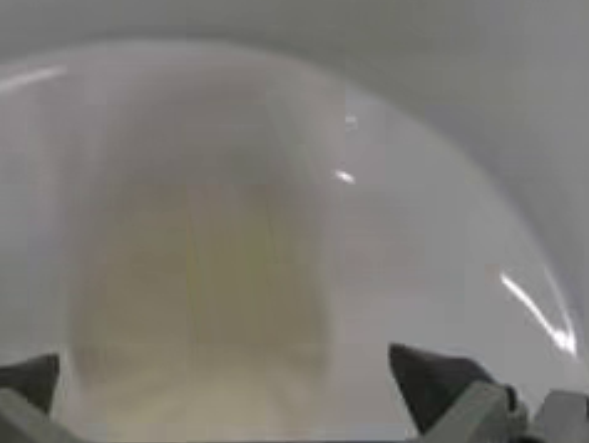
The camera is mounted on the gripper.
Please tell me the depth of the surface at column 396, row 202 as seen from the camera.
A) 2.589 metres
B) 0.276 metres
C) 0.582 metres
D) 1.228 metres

B)

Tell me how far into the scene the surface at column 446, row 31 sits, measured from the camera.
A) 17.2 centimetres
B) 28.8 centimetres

B)

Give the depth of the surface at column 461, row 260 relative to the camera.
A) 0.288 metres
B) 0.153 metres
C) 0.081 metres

A)

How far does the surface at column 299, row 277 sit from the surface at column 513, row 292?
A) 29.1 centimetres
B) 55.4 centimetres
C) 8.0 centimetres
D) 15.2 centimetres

C)

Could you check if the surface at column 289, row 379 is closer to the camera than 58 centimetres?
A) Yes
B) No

A)

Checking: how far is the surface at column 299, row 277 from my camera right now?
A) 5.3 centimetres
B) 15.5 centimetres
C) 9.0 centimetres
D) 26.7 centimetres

D)

